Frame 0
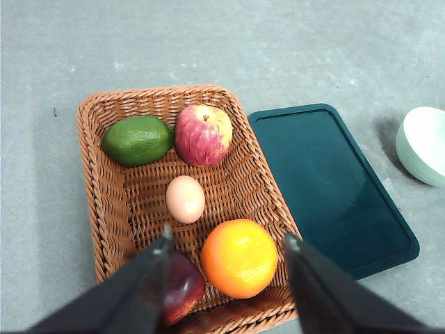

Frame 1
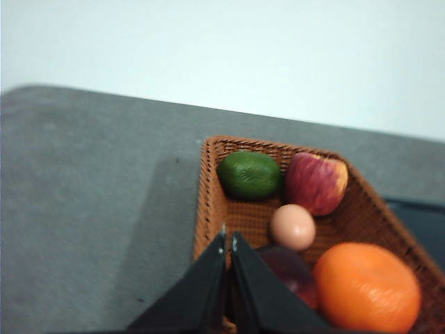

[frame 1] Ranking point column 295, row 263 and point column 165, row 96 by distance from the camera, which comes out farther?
point column 165, row 96
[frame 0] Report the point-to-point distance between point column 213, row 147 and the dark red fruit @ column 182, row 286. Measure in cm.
around 15.9 centimetres
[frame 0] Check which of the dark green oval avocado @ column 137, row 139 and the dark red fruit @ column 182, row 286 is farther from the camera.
the dark green oval avocado
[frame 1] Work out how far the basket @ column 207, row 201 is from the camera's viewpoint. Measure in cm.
around 28.4 centimetres
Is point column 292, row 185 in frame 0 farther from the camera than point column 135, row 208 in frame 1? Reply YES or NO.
YES
